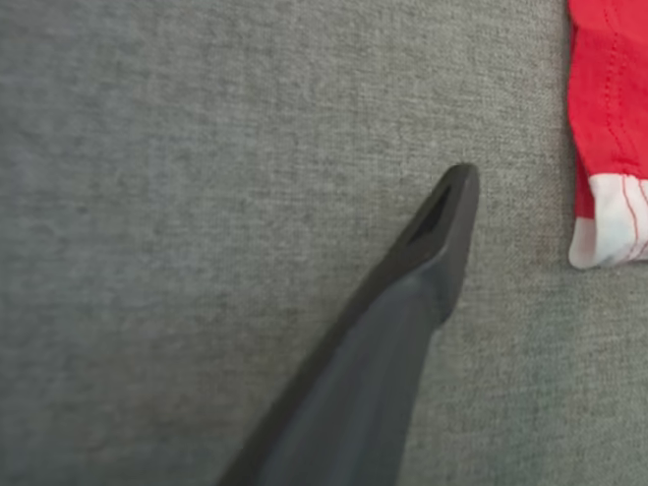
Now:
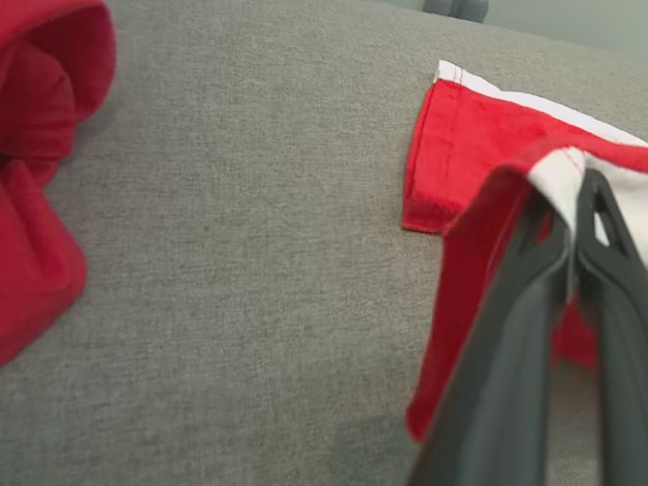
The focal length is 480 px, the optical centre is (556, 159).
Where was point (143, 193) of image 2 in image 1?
out of view
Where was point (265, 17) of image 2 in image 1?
out of view
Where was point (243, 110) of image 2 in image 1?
out of view
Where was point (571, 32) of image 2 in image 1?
out of view
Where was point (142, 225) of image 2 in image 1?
out of view
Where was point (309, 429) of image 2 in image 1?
out of view
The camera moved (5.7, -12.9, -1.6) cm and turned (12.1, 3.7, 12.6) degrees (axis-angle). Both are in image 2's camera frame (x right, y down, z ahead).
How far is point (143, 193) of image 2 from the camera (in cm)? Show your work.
In image 1: out of view, so can't triangulate
Depth ≈ 18.5 cm
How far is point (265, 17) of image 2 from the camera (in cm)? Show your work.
In image 1: out of view, so can't triangulate
Depth ≈ 28.9 cm
